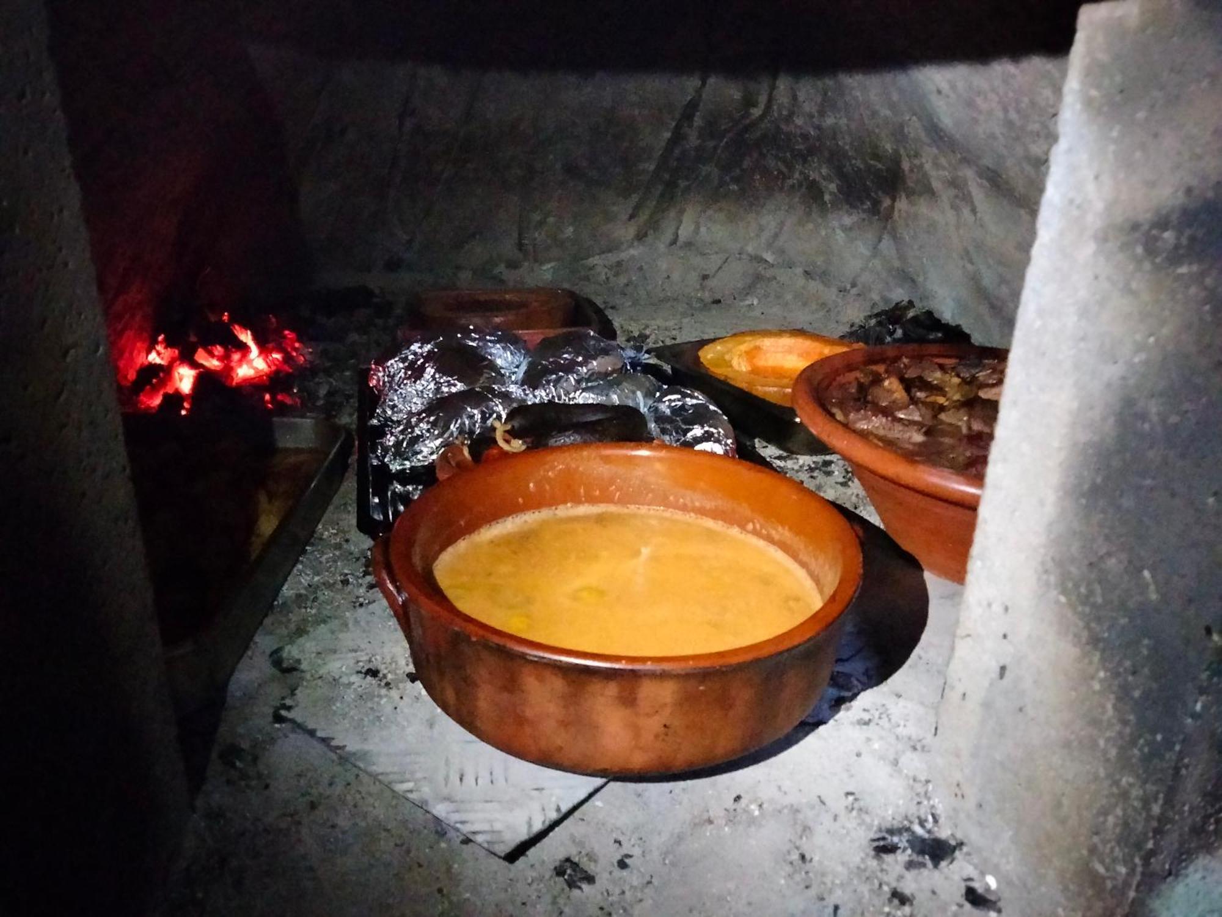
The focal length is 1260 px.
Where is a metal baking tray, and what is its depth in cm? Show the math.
Location: (264, 571)
Edge pixels: (181, 713), (337, 424)
Apparent size = √((337 − 181)² + (713 − 424)²) = 328 px
Real size ≈ 25.8 cm
Distance from the camera = focal length × real size / apparent size = 1260 × 25.8 / 328 = 99.1 cm
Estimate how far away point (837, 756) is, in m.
0.881
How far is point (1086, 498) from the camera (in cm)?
69.8
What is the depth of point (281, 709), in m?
0.912
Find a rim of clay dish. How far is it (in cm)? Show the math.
Location: (545, 651)
Edge pixels: (387, 552), (860, 574)
Apparent size = √((860 − 387)² + (574 − 552)²) = 474 px
Real size ≈ 30.1 cm
Distance from the camera = focal length × real size / apparent size = 1260 × 30.1 / 474 = 80.0 cm
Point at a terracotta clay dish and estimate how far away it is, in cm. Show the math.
Location: (616, 686)
Edge pixels: (392, 609), (839, 623)
Apparent size = √((839 − 392)² + (623 − 609)²) = 447 px
Real size ≈ 28.0 cm
Distance from the camera = focal length × real size / apparent size = 1260 × 28.0 / 447 = 78.9 cm
